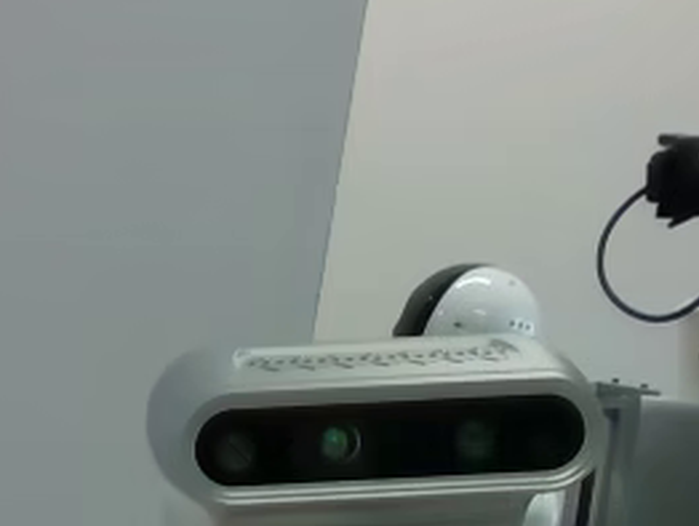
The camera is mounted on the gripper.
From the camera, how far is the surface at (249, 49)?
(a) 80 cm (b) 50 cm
a

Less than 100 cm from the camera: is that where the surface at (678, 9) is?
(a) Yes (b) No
b

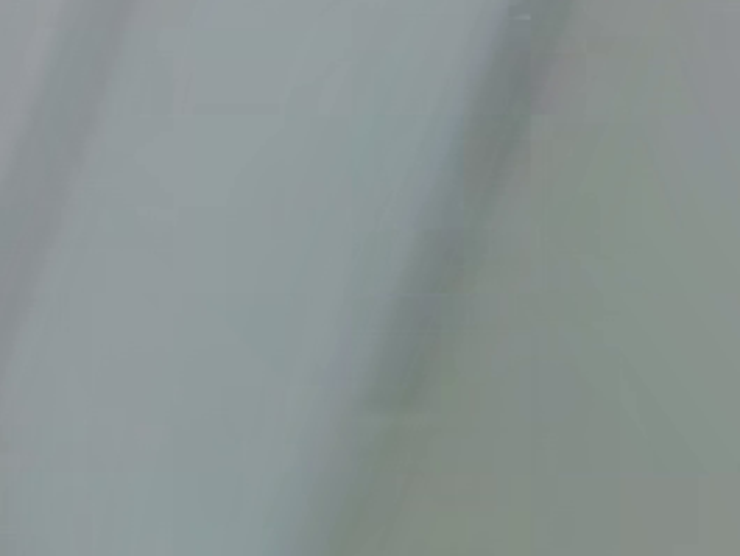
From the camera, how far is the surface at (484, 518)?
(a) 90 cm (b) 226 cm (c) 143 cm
a

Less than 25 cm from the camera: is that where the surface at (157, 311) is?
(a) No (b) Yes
a

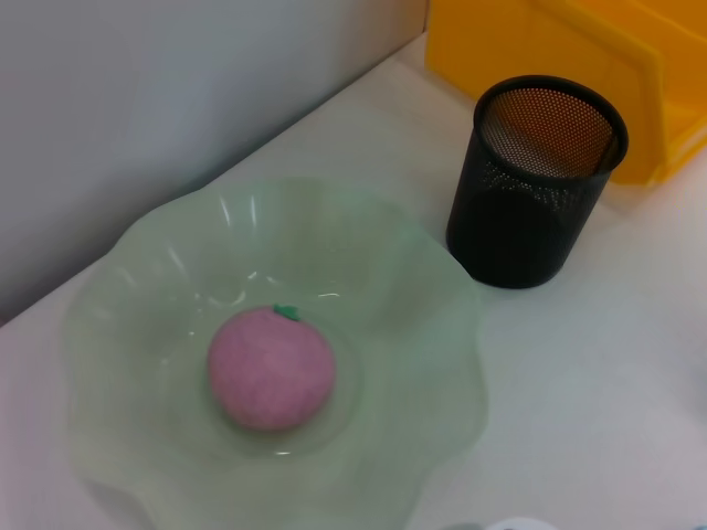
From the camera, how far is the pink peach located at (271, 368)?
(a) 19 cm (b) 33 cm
b

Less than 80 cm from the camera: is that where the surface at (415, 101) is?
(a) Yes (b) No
a

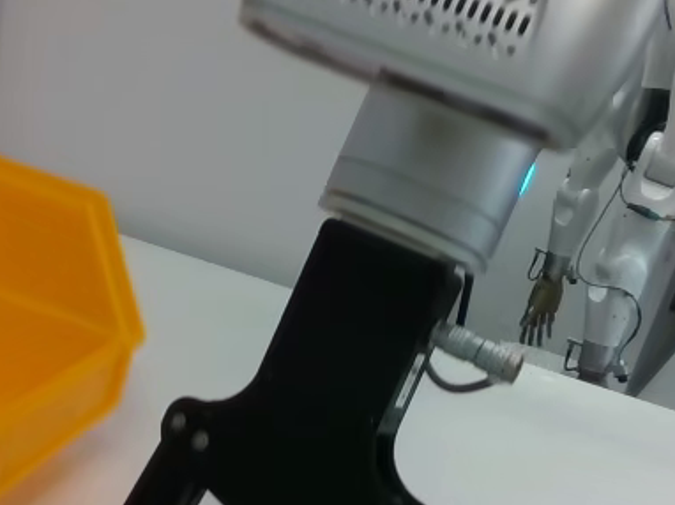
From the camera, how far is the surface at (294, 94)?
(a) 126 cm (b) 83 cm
b

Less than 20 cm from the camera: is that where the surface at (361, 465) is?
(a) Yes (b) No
b

